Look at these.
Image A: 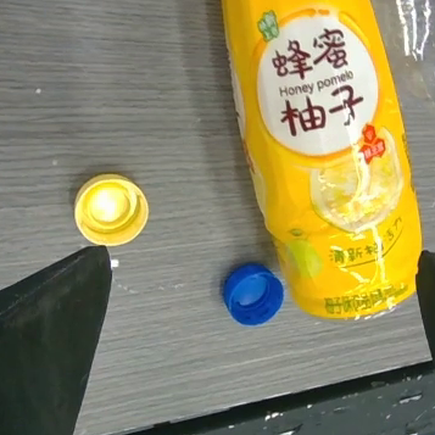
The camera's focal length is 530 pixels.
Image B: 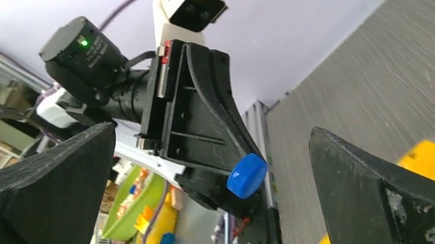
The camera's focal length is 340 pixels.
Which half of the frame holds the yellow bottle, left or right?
Right.
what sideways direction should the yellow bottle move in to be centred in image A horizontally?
Left.
